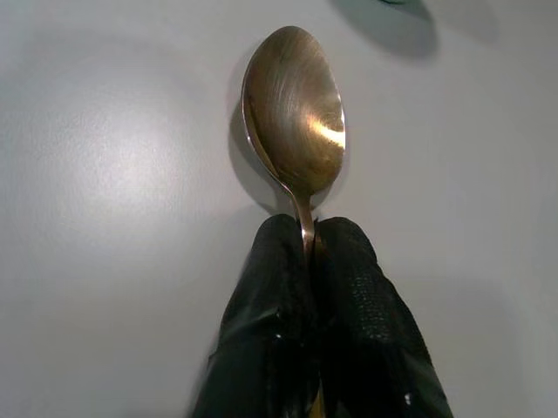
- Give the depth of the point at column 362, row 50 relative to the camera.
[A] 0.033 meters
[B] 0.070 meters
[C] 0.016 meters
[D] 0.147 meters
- [D]
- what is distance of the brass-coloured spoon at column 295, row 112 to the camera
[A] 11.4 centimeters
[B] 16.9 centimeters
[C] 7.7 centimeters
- [A]
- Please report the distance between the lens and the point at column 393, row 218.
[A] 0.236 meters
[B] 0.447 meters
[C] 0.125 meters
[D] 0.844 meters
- [C]
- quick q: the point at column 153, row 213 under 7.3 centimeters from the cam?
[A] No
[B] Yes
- [A]
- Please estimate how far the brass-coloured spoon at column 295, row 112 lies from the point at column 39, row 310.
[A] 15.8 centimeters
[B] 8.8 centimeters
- [B]
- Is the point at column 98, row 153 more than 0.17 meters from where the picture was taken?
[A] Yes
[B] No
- [B]
